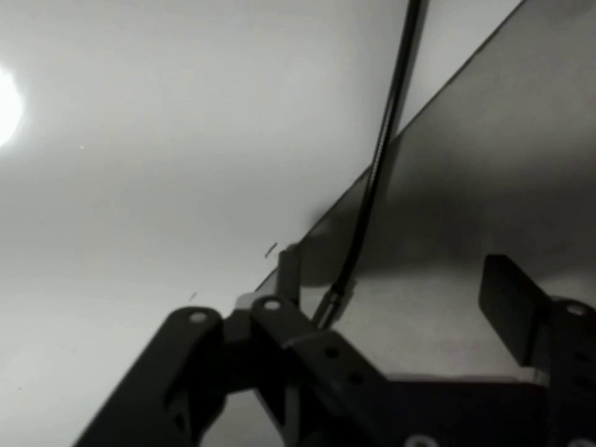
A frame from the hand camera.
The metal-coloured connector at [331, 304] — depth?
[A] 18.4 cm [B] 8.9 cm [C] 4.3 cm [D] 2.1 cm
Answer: [A]
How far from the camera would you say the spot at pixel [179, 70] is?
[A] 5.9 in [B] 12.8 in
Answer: [A]
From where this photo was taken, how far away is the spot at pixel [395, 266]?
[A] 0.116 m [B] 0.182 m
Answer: [B]
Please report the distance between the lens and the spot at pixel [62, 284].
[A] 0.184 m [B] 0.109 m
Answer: [A]
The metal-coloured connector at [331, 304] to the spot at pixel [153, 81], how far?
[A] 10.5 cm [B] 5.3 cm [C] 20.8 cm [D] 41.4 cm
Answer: [A]
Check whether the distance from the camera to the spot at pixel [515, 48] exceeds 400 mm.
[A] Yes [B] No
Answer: [B]
